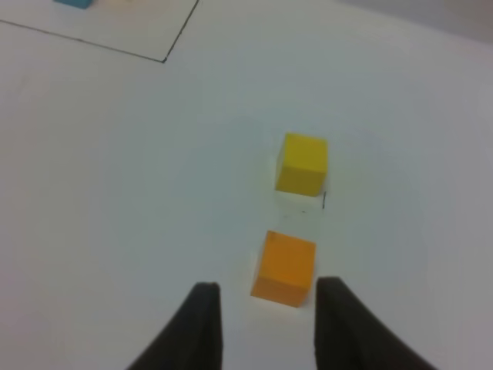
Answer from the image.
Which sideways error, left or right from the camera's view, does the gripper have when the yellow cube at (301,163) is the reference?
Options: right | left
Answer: left
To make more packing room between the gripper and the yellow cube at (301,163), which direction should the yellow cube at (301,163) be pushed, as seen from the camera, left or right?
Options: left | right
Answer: right
